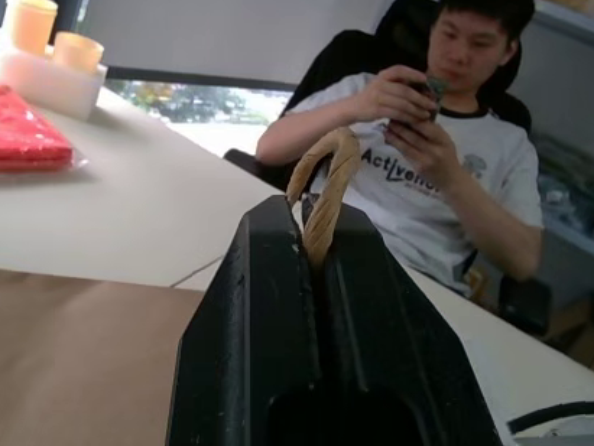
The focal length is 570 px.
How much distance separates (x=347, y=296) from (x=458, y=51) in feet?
3.619

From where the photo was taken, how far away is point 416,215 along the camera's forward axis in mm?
1139

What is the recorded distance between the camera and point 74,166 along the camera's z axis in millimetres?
582

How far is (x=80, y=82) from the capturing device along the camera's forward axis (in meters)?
0.669

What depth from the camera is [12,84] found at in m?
0.642

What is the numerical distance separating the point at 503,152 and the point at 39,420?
1.034 metres

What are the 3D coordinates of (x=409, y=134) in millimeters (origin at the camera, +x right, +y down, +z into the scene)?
(170, -136, 882)

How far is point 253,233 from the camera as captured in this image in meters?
0.074

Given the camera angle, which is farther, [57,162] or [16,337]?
[57,162]

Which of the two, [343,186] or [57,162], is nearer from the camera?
[343,186]

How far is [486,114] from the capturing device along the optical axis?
3.865 feet

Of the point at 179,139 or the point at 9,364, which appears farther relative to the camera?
the point at 179,139

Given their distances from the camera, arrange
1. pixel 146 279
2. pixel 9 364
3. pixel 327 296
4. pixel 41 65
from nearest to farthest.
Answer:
pixel 327 296, pixel 9 364, pixel 146 279, pixel 41 65

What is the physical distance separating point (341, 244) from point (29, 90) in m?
0.682

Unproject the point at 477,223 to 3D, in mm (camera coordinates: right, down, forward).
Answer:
(301, -2, 993)

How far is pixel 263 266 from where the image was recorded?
0.068 meters

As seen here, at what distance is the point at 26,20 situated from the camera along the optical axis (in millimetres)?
644

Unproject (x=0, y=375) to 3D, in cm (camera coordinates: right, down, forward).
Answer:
(-15.3, 8.0, 28.4)

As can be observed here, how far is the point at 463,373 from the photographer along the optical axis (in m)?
0.066

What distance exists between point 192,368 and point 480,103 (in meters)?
1.231

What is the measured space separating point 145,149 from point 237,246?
672 millimetres

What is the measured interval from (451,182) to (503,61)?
1.120 ft

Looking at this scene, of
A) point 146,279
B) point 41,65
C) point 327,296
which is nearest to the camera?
point 327,296
